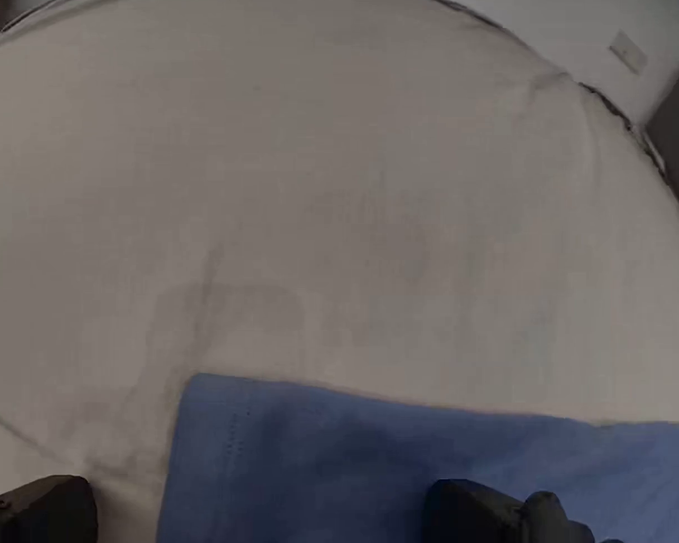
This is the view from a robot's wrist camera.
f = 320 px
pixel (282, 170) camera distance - 135 millimetres
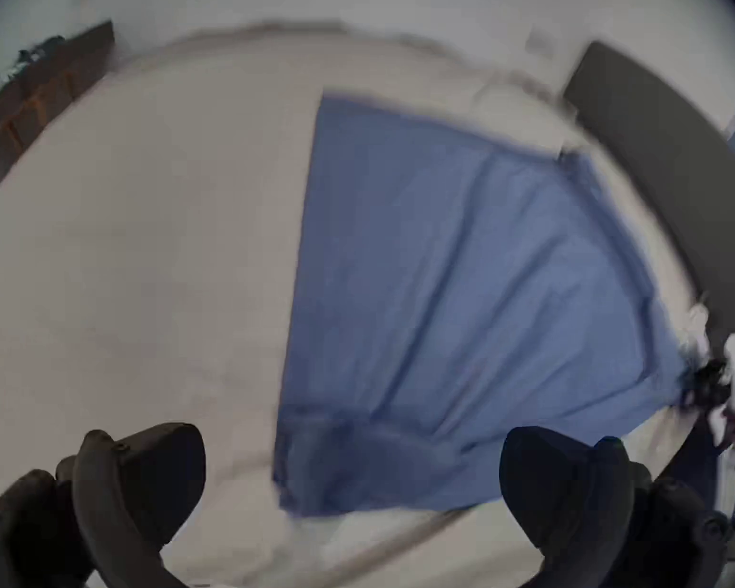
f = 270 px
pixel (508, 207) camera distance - 308 millimetres
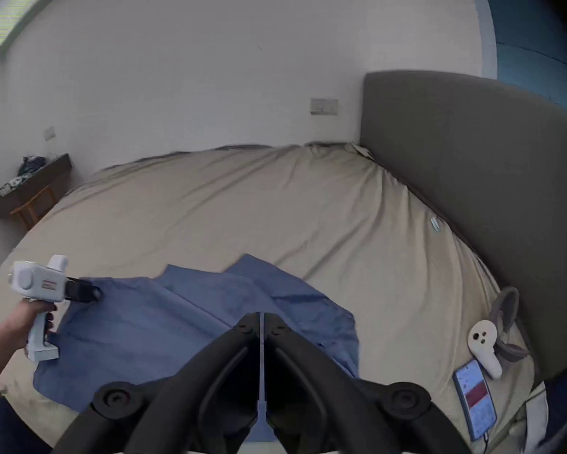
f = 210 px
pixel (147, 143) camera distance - 1109 millimetres
